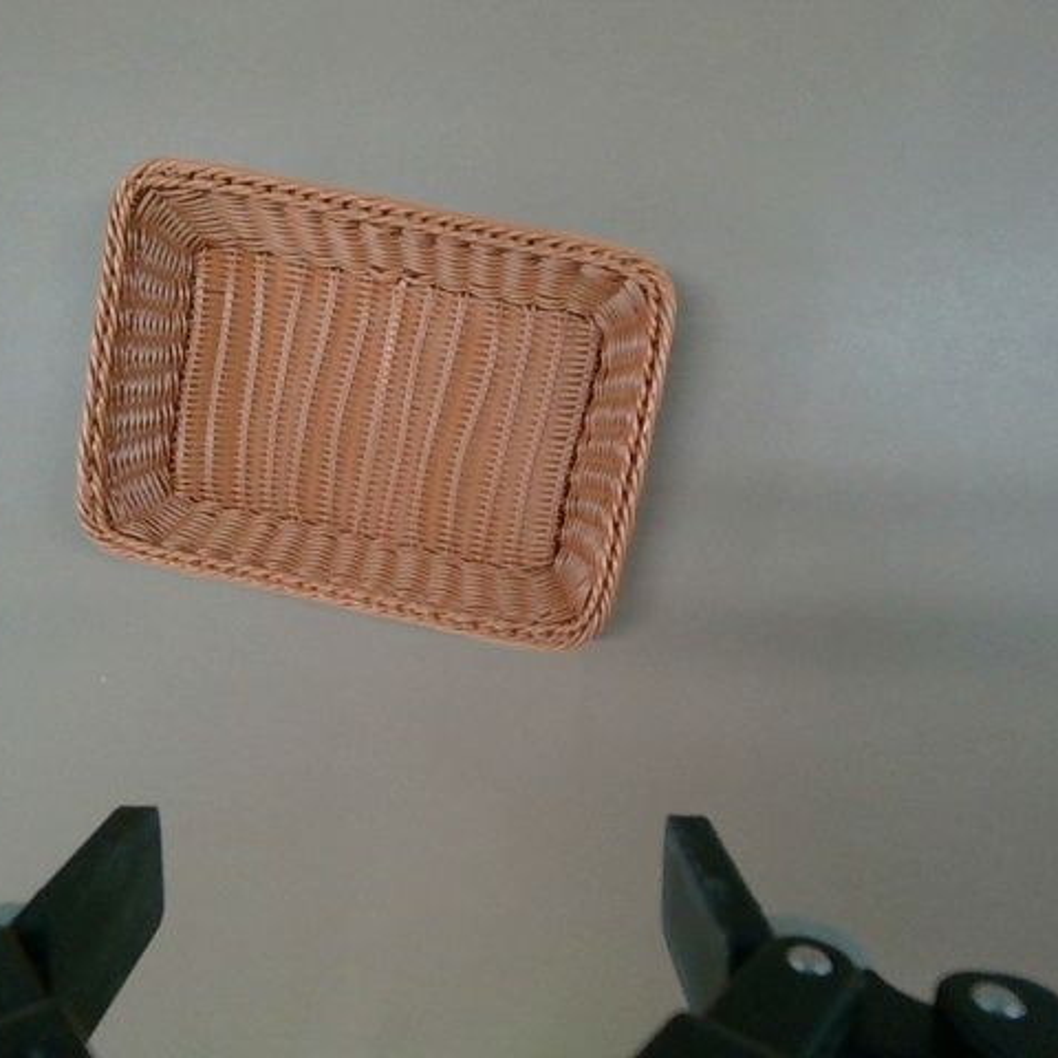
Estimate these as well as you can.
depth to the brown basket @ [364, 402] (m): 0.57
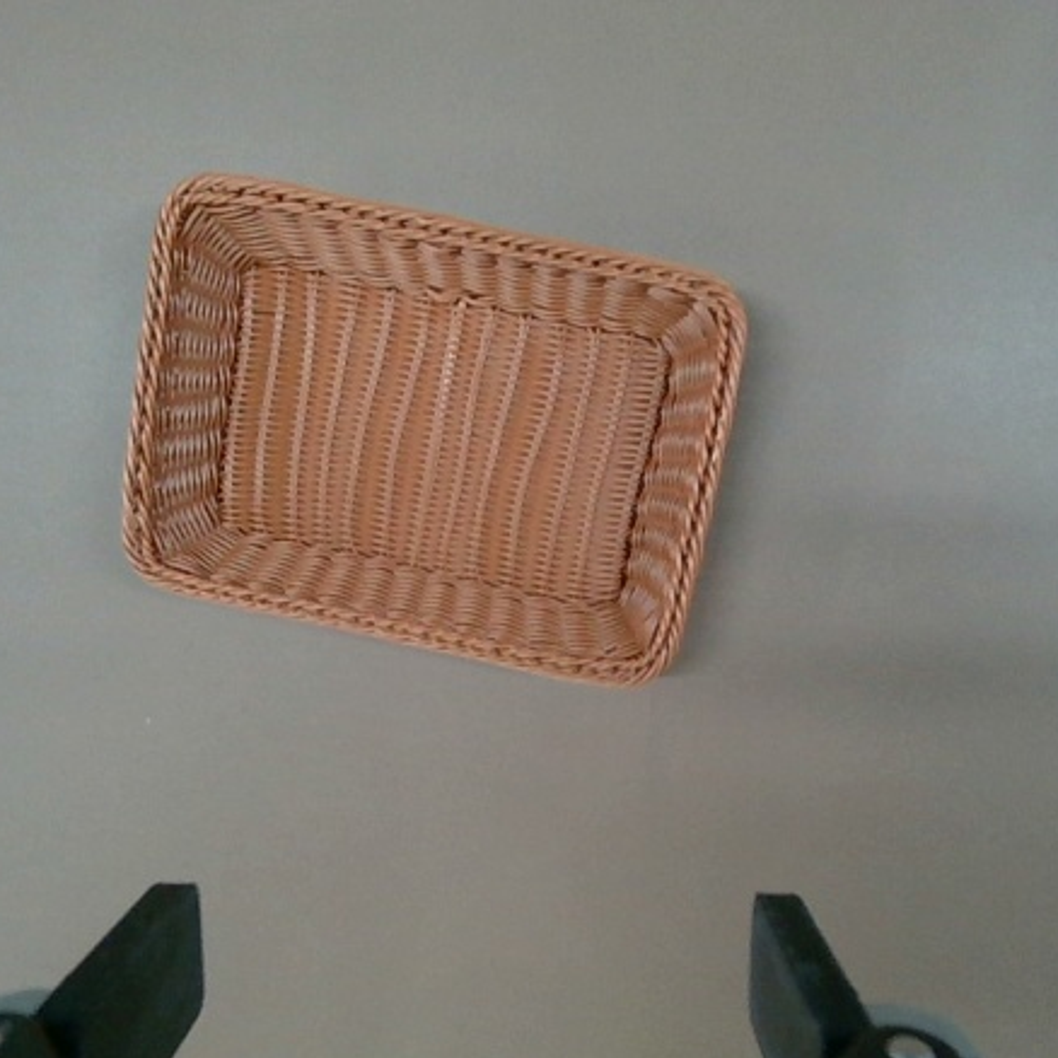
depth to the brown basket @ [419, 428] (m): 0.60
